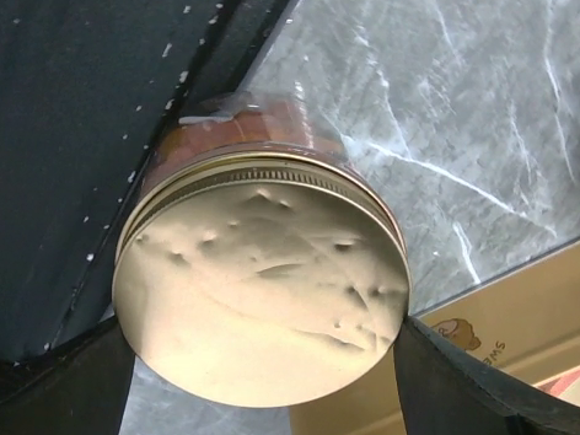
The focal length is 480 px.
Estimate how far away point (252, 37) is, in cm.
15.5
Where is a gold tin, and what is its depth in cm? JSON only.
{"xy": [492, 342], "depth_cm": 21.3}
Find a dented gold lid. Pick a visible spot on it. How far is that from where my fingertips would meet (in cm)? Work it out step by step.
Where the fingertips would meet: pixel (262, 326), depth ≈ 14.9 cm
Dented gold lid: pixel (261, 297), depth ≈ 12.8 cm
Forward = object depth − fingertip depth = 12.8 − 14.9 = -2.1 cm
Right of the fingertips ≈ 0.0 cm
Down from the fingertips ≈ -1.0 cm
Total distance = √(forward² + right² + down²) = √((-2.1)² + 0.0² + (-1.0)²) = 2.3 cm
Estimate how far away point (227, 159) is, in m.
0.118
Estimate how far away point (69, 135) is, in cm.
16.6
